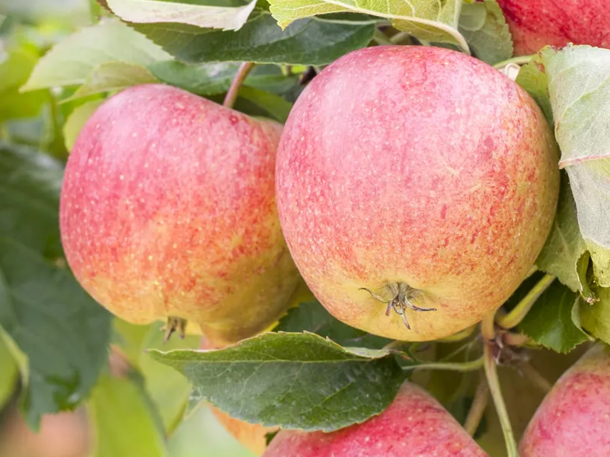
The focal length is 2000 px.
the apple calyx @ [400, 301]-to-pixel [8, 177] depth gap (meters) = 0.17
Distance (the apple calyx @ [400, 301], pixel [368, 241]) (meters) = 0.02
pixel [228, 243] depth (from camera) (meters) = 0.45
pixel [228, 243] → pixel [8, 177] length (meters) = 0.16
